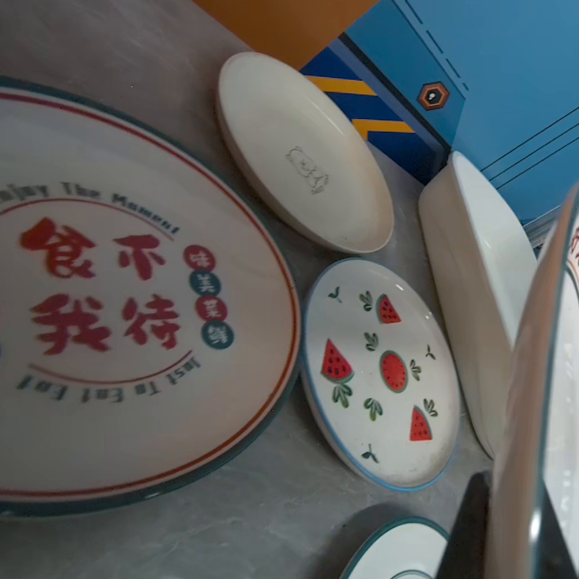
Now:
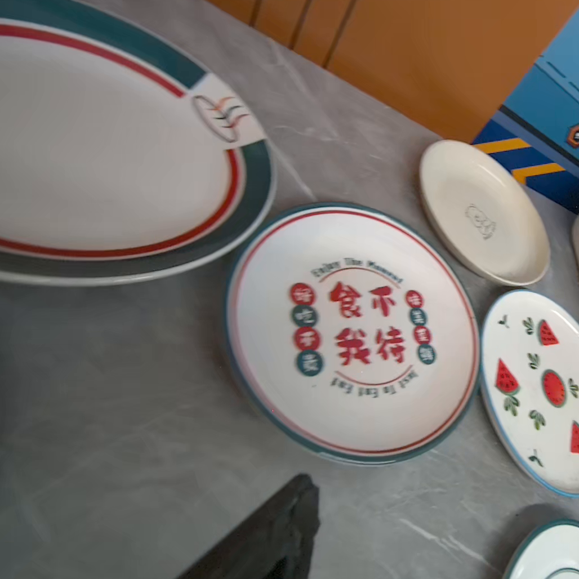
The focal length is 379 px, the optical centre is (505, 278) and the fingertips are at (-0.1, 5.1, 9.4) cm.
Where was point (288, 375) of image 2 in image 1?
out of view
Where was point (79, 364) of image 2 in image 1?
out of view
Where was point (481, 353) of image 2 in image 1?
[303, 333]
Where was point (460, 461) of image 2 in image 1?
[266, 475]
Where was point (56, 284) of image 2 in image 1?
out of view
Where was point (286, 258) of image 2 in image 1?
out of view
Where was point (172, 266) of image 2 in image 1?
out of view
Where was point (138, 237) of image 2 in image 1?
out of view
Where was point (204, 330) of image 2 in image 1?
out of view
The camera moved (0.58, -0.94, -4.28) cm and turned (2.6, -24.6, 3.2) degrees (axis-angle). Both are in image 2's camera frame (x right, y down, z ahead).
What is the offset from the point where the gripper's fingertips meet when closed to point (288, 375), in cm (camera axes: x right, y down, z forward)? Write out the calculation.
Match in image 1: out of view, so can't triangulate
Depth by eye ≈ 25.1 cm
Right of the camera ≈ -14.3 cm
Down from the camera ≈ 6.0 cm
From the fingertips = (right, down, depth) - fingertips = (-14.3, 6.0, 25.1) - (-0.1, 5.1, 9.4) = (-14.2, 0.9, 15.7) cm
Would closing now pinch that exact spot? no
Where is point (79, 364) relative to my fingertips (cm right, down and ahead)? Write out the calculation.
Match in image 1: out of view, so can't triangulate
Depth by eye ≈ 19.1 cm
Right of the camera ≈ -21.5 cm
Down from the camera ≈ 4.0 cm
From the fingertips = (right, down, depth) - fingertips = (-21.5, 4.0, 19.1) - (-0.1, 5.1, 9.4) = (-21.4, -1.1, 9.7) cm
Would closing now pinch that exact spot? no
